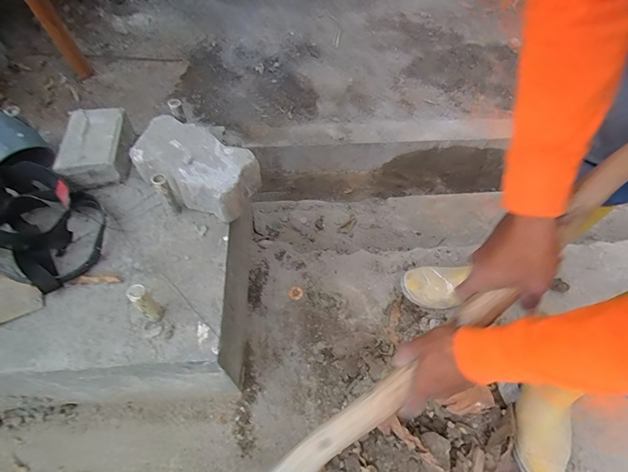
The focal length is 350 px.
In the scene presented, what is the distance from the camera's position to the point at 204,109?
1.305 metres

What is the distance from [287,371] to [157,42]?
57.37 inches

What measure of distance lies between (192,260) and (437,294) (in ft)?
1.647

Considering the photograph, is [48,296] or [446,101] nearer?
[48,296]

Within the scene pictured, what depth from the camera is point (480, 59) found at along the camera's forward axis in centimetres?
146.6

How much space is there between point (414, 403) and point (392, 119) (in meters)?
1.081

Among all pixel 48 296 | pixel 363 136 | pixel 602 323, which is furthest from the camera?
pixel 363 136

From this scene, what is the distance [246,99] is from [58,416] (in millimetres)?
1115

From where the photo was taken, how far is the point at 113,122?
2.250 feet

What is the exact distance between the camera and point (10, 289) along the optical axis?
536mm

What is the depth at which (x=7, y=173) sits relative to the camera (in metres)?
0.599

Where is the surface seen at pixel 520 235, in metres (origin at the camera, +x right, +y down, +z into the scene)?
(0.214, 0.000, 0.366)

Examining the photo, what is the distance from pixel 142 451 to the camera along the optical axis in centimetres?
63.5

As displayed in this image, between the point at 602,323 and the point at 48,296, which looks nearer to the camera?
the point at 602,323

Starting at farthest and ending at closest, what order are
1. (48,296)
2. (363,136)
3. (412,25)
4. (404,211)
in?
1. (412,25)
2. (363,136)
3. (404,211)
4. (48,296)

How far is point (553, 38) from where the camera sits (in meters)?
0.322

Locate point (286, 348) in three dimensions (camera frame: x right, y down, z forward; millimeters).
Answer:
(-59, 237, 745)

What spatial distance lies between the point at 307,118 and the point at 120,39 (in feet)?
2.880

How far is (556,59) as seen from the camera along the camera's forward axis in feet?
1.064

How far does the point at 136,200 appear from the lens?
0.652 m

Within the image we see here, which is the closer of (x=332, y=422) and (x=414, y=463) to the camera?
(x=332, y=422)

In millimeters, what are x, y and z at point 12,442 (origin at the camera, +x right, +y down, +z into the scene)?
(-546, 373, 641)

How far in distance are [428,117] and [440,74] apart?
281 mm
